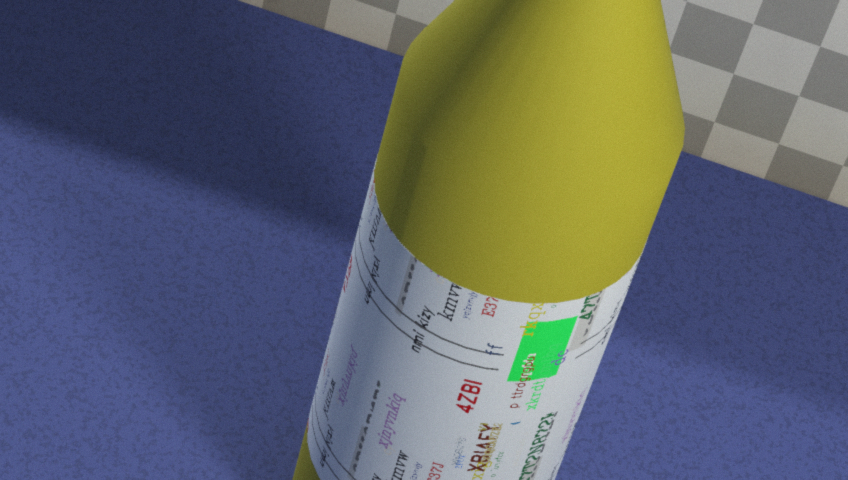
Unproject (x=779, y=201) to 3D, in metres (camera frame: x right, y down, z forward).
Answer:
(0.129, -0.014, 0.926)

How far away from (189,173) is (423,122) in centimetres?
24.8

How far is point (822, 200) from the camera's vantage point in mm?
931

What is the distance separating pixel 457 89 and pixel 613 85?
0.129ft

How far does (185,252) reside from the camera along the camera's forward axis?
85.3 cm

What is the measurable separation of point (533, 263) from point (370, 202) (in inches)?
2.18

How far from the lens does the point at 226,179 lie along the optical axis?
87.9 centimetres

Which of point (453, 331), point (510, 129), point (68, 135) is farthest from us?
point (68, 135)

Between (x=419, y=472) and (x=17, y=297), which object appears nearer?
(x=419, y=472)

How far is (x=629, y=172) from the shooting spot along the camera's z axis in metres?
0.639

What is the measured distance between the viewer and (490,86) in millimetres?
628

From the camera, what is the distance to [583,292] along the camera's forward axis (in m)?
0.665

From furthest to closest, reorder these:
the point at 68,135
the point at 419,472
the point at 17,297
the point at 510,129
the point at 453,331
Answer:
the point at 68,135, the point at 17,297, the point at 419,472, the point at 453,331, the point at 510,129

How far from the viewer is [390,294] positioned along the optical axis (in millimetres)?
680

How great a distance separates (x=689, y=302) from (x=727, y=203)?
0.176 feet

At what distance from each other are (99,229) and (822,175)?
28.2cm

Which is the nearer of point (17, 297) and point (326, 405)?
point (326, 405)

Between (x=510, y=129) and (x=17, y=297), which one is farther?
(x=17, y=297)

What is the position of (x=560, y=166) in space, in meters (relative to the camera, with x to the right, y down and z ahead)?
(0.034, -0.018, 0.631)

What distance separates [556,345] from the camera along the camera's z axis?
67.9cm

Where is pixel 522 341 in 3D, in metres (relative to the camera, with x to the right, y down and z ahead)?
(0.026, 0.027, 0.673)

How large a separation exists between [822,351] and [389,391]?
231 mm

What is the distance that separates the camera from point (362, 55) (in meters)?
0.935
